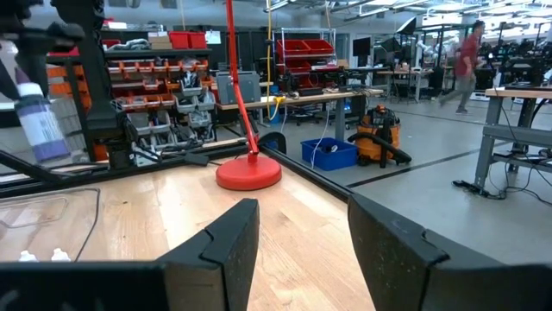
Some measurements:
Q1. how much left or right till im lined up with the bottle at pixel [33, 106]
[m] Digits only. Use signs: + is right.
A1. -0.303

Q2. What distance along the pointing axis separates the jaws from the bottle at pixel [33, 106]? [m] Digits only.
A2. 0.230

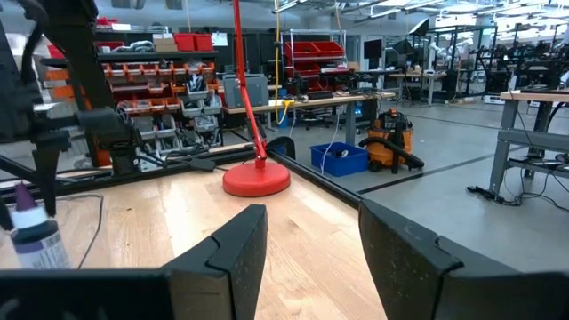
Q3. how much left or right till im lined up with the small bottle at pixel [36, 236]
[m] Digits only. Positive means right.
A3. -0.242

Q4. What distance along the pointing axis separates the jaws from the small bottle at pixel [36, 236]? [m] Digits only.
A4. 0.124

